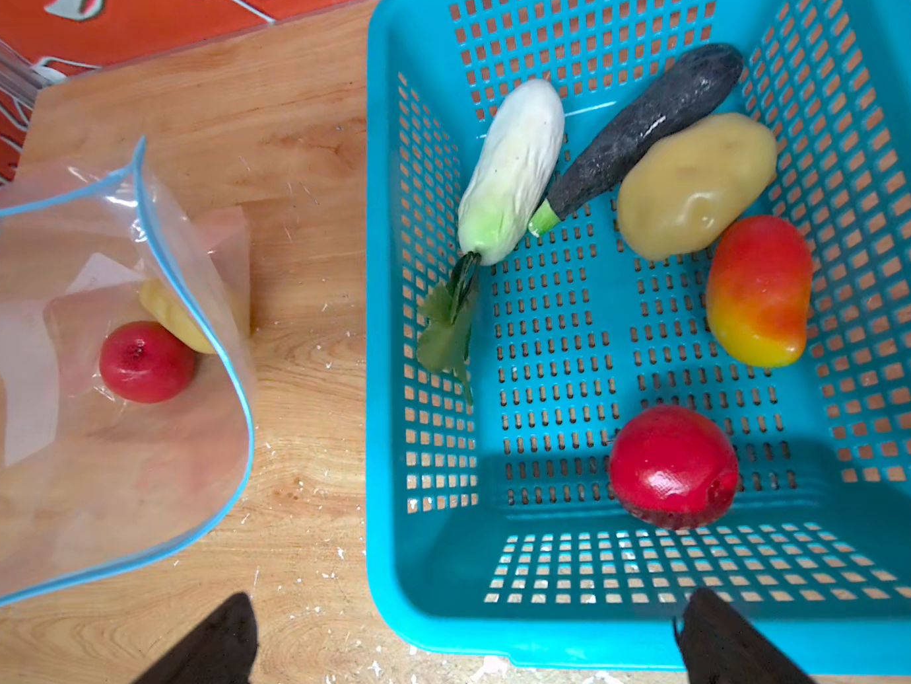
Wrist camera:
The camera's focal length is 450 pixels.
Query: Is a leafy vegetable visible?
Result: Yes
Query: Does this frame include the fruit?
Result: Yes
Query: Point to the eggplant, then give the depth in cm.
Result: (x=642, y=133), 29.0 centimetres
